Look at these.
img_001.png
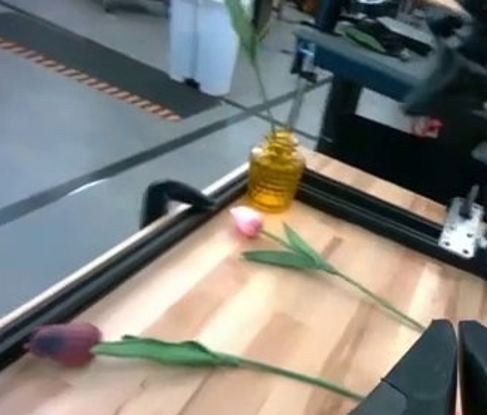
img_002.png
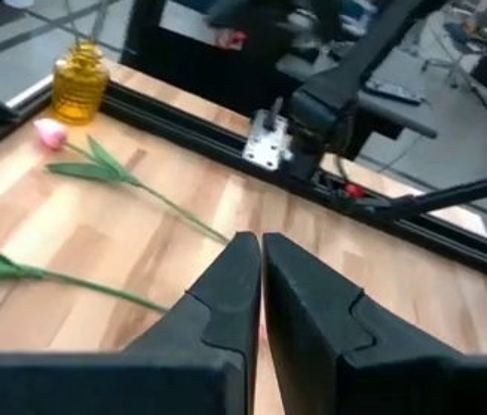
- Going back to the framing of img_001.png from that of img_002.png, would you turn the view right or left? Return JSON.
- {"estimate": "left"}
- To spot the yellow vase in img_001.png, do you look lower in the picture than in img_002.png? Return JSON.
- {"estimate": "yes"}
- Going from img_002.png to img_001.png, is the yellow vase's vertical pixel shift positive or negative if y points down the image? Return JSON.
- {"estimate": "positive"}
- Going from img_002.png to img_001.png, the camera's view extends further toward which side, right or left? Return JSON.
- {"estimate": "left"}
